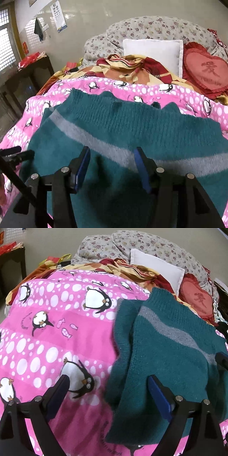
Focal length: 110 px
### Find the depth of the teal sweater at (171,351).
around 14.2 cm

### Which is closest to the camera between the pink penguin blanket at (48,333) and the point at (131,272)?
the pink penguin blanket at (48,333)

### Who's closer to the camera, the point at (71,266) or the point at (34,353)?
the point at (34,353)

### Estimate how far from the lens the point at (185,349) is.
around 14.7 cm

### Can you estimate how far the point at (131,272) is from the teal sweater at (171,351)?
around 52.3 cm

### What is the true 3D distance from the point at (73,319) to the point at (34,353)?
around 8.6 cm

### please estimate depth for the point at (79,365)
around 14.0 cm

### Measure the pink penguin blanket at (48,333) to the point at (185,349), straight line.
around 22.4 cm

